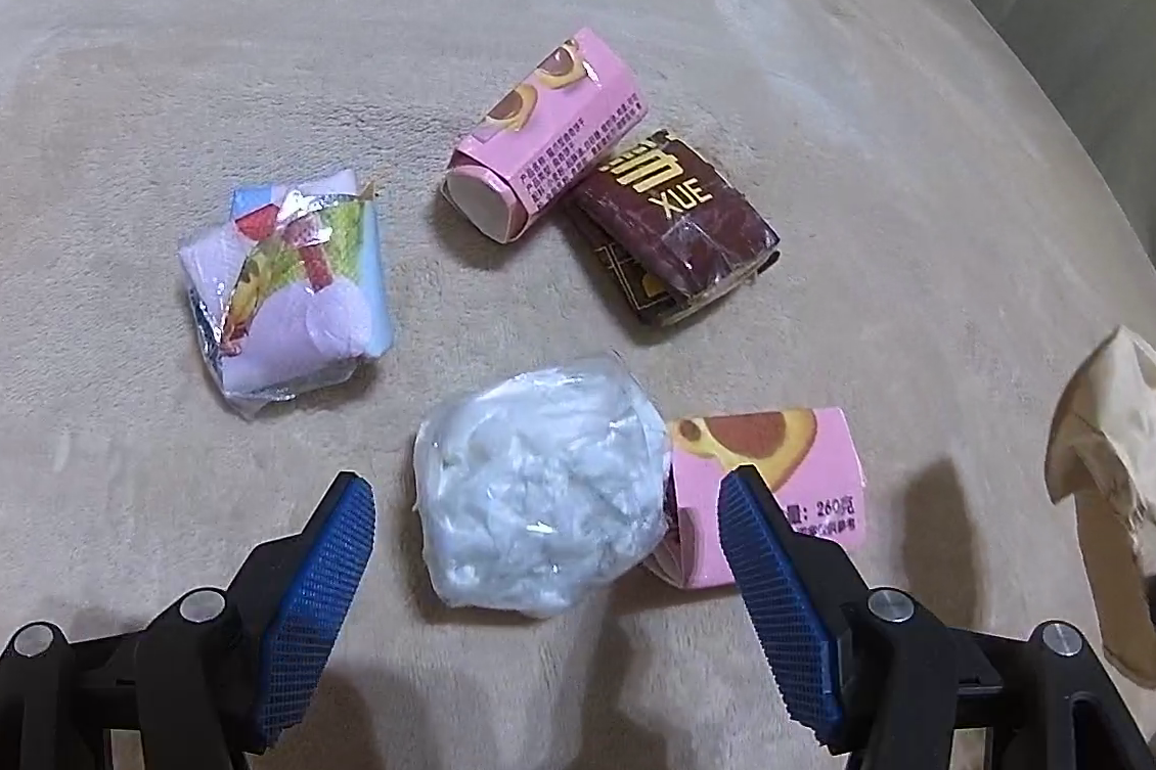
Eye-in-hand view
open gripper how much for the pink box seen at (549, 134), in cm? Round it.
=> ~3 cm
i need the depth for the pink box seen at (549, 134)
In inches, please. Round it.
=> ~6 in
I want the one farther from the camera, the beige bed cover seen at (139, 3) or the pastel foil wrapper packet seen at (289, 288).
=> the beige bed cover
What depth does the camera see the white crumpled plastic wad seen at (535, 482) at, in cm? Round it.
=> ~11 cm
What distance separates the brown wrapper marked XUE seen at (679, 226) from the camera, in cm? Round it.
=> ~18 cm
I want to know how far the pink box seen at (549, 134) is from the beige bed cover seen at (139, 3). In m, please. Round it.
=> ~0.16 m
